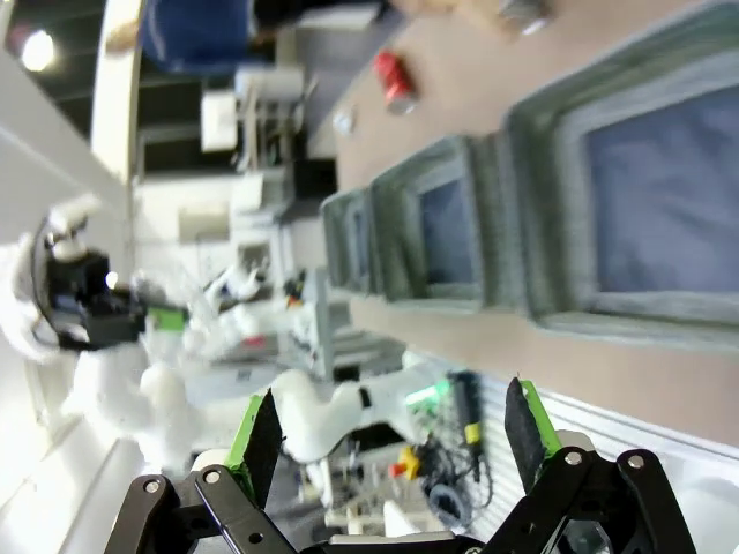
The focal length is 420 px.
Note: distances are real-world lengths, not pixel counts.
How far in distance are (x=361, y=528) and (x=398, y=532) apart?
1413 millimetres

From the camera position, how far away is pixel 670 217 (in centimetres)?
29.6

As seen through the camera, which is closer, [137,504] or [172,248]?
[137,504]

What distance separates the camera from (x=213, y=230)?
5770 millimetres

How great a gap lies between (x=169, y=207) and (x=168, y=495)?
629.0 centimetres

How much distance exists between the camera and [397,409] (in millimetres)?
1012

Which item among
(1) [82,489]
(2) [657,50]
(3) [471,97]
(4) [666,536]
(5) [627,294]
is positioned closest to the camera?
(4) [666,536]

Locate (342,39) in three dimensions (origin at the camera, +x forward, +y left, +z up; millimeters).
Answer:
(3776, 262, 2508)

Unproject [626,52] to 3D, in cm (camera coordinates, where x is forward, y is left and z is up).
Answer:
(23.4, -18.9, 17.2)

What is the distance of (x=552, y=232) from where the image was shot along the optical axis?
405mm

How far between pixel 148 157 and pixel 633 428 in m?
6.509

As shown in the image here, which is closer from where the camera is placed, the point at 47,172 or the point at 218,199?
the point at 47,172

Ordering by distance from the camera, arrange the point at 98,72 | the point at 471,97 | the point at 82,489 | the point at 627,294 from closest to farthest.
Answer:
the point at 627,294, the point at 471,97, the point at 82,489, the point at 98,72

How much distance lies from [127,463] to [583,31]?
15.153 ft

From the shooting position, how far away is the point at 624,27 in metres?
0.296

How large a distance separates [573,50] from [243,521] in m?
0.485

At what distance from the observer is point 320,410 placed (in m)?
0.937

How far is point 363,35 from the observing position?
329.9 cm

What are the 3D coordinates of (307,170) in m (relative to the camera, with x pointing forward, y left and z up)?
(2.493, 0.368, 0.714)

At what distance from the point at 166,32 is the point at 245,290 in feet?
4.838

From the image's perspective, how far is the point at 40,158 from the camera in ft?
7.705

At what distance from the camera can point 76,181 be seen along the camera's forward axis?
318.9 centimetres

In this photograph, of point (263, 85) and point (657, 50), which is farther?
point (263, 85)
